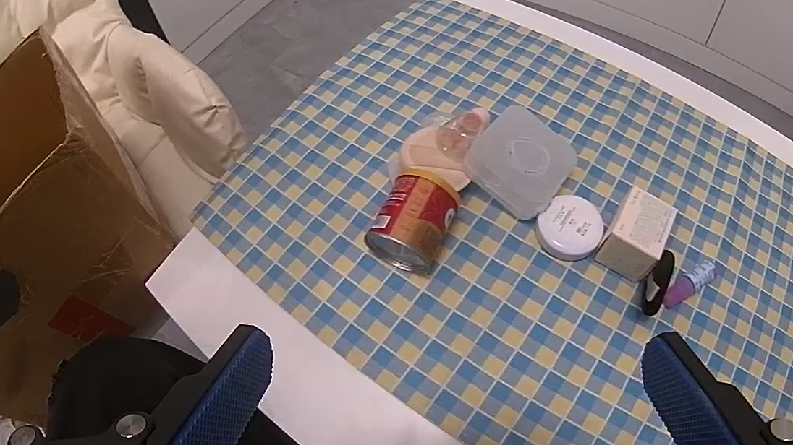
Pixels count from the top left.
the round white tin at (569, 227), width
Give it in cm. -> 5.4 centimeters.
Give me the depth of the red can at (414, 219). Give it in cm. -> 32.4 centimeters.
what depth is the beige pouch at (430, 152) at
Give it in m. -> 0.372 meters.
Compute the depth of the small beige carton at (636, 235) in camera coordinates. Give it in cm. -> 31.5 centimeters.
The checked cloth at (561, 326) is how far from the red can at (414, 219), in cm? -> 14.2 centimeters.
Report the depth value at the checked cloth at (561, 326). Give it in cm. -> 33.3 centimeters.
